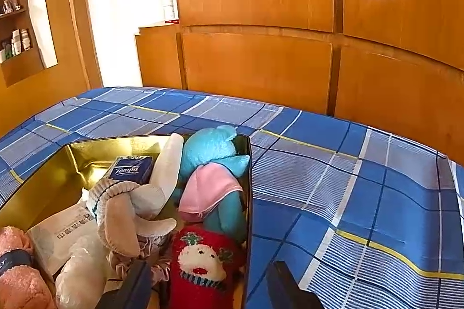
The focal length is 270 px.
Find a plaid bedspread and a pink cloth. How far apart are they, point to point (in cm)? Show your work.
Plaid bedspread: pixel (398, 236), depth ≈ 23.6 cm
Pink cloth: pixel (211, 182), depth ≈ 27.3 cm
Gap in the image plane ≈ 20.6 cm
Depth gap = 27.3 - 23.6 = 3.7 cm
Total distance = sqrt(gap in the image plane^2 + depth gap^2) = sqrt(20.6^2 + 3.7^2) = 20.9 cm
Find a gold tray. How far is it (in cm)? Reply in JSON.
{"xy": [78, 165], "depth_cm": 38.6}
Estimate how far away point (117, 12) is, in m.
1.31
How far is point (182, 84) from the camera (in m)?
0.69
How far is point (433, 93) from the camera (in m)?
0.33
